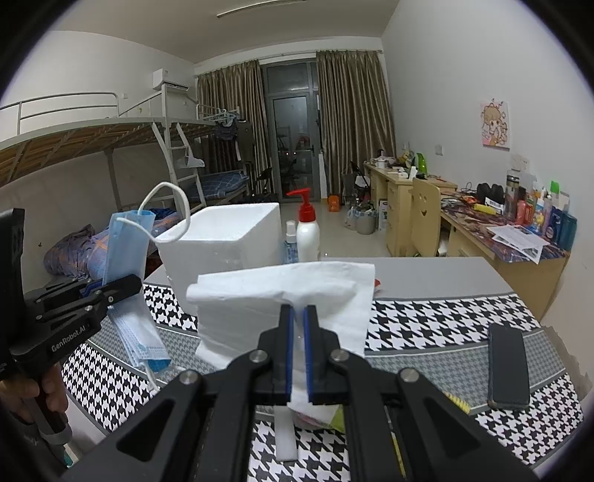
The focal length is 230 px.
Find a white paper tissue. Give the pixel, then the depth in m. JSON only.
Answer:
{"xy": [282, 297], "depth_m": 0.123}

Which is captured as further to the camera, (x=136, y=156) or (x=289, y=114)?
(x=289, y=114)

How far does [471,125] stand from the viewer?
42.63 inches

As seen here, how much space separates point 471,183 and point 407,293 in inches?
53.10

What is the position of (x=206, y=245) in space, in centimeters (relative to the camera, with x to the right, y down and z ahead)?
(-12.5, -1.0, 29.7)

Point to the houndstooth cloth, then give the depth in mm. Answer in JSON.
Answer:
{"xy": [427, 323], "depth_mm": 321}

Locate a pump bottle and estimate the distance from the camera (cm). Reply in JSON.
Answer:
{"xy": [307, 230], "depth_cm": 35.8}

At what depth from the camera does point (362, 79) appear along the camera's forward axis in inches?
109.29

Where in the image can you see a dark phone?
[508,367]

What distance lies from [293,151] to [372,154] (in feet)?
4.374

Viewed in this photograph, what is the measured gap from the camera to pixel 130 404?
7.90 inches

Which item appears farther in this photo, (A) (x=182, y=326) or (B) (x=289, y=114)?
(B) (x=289, y=114)

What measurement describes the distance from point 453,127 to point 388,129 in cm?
195.6

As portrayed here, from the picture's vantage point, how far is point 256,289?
0.412 feet

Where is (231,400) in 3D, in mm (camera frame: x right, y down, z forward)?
(-20, 45, 56)

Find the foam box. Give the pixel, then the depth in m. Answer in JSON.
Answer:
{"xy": [223, 244], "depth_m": 0.290}

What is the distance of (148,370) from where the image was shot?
129 millimetres

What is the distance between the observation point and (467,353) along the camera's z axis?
0.245 metres

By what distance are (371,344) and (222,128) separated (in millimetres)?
3046

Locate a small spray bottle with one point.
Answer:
(290, 244)

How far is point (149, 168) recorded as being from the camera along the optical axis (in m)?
2.446

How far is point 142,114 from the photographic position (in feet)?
6.877

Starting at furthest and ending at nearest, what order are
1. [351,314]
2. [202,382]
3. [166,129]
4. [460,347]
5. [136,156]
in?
1. [136,156]
2. [166,129]
3. [460,347]
4. [351,314]
5. [202,382]
